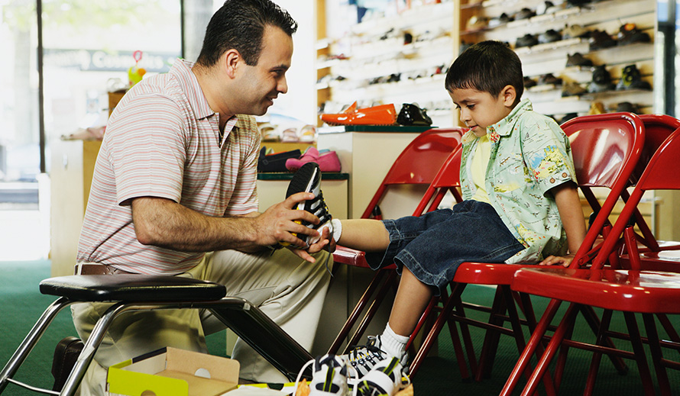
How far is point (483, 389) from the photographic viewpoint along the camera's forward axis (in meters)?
2.20

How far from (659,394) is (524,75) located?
3755 millimetres

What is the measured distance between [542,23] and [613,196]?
384cm

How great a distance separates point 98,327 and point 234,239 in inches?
18.7

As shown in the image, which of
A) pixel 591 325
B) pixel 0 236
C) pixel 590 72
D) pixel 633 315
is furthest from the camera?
pixel 0 236

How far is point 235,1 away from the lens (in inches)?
72.8

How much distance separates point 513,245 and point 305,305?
0.69 meters

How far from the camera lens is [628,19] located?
4543mm

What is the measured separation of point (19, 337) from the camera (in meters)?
3.00

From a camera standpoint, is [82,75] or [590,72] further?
[82,75]

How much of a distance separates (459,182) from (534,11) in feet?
11.0

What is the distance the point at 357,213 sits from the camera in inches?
105

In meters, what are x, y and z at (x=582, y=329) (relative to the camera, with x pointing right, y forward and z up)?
(1.18, 3.13, -0.64)

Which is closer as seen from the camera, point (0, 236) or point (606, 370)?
point (606, 370)

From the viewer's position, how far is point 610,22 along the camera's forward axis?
4.66m

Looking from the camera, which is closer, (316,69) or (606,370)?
(606,370)

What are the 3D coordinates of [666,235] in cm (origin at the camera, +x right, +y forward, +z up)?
(223, 440, -26)

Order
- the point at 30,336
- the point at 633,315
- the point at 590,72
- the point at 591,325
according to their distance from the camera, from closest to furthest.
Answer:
the point at 30,336 < the point at 633,315 < the point at 591,325 < the point at 590,72

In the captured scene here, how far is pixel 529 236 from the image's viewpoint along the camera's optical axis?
5.89ft

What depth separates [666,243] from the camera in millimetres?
2371

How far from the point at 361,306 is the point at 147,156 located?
3.07 feet

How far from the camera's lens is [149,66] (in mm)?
8023

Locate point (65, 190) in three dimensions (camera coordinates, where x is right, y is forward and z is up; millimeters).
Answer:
(-1845, 4328, 51)
